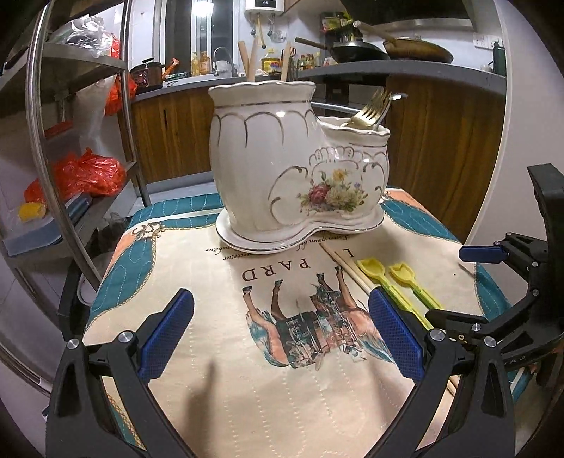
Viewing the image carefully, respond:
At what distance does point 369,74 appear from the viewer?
0.535 meters

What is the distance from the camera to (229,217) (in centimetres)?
22.1

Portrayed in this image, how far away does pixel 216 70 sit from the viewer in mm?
1459

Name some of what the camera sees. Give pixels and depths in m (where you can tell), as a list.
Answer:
- printed cloth [282,388]: 0.108 m
- fork [370,109]: 0.200 m
- metal shelf rack [40,141]
- white flowered ceramic utensil holder [282,169]: 0.146 m

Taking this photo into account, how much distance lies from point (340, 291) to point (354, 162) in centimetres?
10.8

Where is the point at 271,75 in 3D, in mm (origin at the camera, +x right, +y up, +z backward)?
(-55, 1081, -1223)

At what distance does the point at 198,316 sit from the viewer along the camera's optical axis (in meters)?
0.150

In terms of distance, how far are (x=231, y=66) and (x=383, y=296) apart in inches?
83.86

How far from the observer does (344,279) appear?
183mm

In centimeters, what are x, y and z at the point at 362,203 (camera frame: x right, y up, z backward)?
(7.7, 2.6, -19.0)

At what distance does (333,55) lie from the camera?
0.881 meters

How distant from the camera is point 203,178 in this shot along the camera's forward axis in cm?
156.3

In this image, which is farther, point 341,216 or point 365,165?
point 341,216

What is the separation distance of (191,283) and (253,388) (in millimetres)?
106

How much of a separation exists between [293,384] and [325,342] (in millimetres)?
38

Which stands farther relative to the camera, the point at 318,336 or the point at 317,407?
the point at 318,336

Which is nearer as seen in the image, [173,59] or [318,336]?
[318,336]

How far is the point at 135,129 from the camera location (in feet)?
3.814
